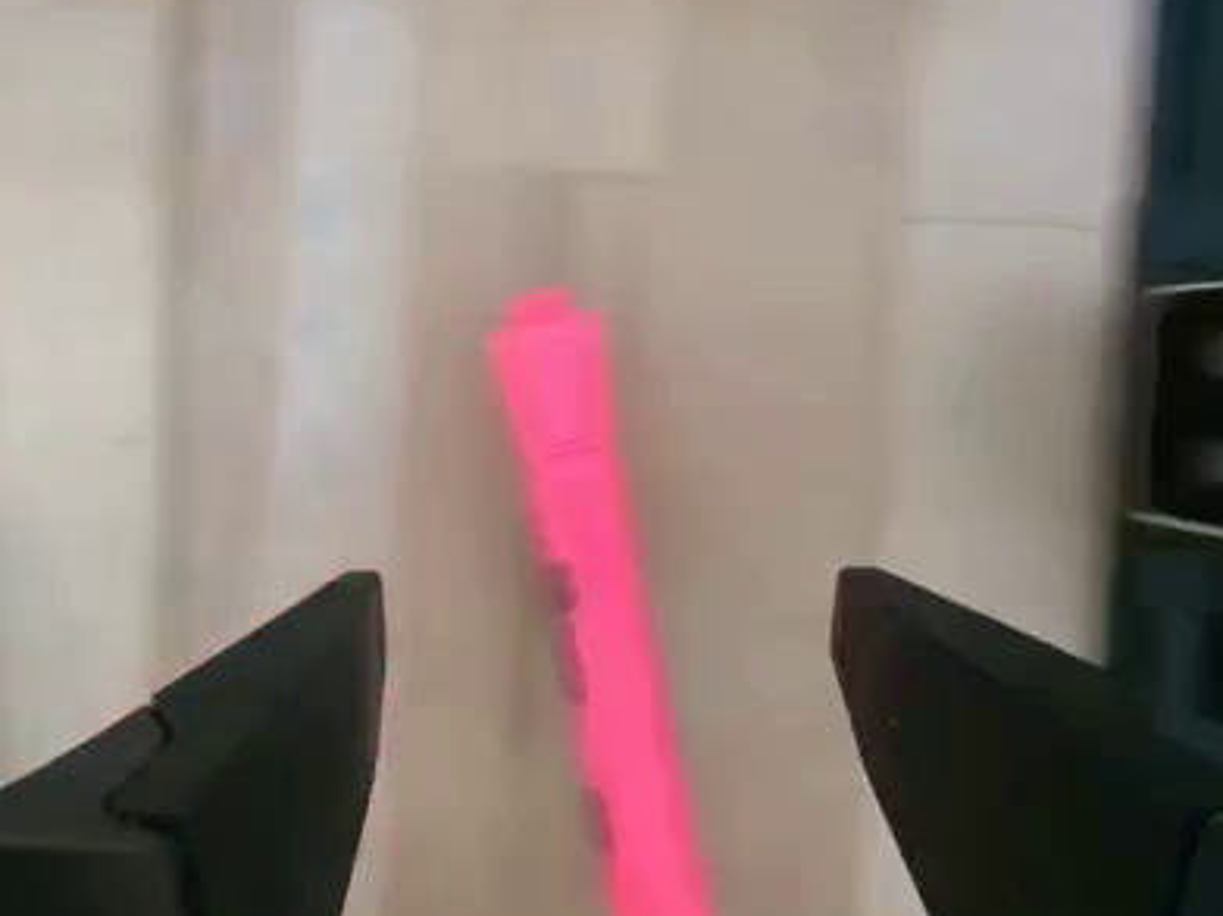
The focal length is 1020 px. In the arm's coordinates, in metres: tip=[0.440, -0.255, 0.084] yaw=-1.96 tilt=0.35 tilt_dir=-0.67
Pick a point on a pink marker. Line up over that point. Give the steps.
Pink marker: at (592, 623)
Going straight down, the gripper lands at: (519, 521)
Gap right in the picture ≈ 0.013 m
Gap up in the picture ≈ -0.019 m
Picture right, in the arm's axes = (cos(yaw), sin(yaw)) = (cos(-1.96), sin(-1.96)) = (-0.379, -0.925)
Picture up, in the arm's axes = (-sin(yaw), cos(yaw)) = (0.925, -0.379)
Move = gap right × picture right + gap up × picture up = 0.013 × (-0.379, -0.925) + (-0.019) × (0.925, -0.379) = (-0.023, -0.005) m
Target = tip + move = (0.440, -0.255) + (-0.023, -0.005) = (0.417, -0.260) m
Length of the move = √((-0.023)² + (-0.005)²) = 0.024 m
Lined up already (within 0.02 m)? 0.024 ≥ 0.02, so no
